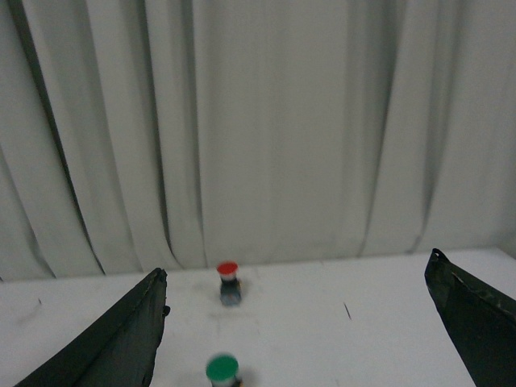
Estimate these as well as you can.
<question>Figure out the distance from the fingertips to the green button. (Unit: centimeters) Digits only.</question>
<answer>32</answer>
